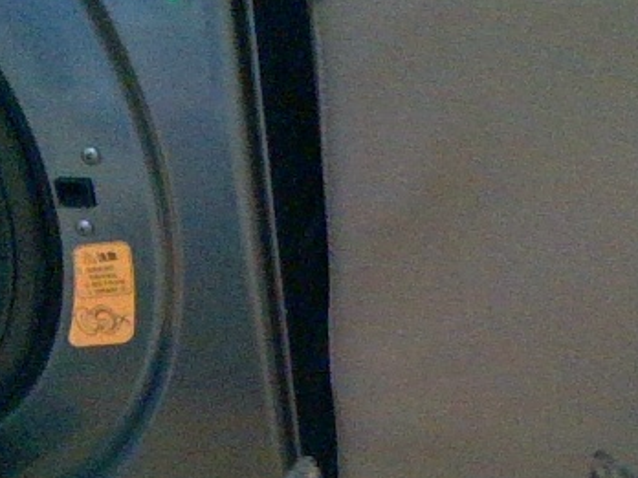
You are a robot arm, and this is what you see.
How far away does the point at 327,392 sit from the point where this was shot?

44.9 cm.

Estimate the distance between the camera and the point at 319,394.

44.3 cm.

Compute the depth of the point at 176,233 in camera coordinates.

36.0 cm.

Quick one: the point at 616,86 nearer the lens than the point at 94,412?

Yes.

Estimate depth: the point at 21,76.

33.6 cm.

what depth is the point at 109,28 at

31.9 cm.

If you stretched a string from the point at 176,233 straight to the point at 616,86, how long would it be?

21.2 cm.

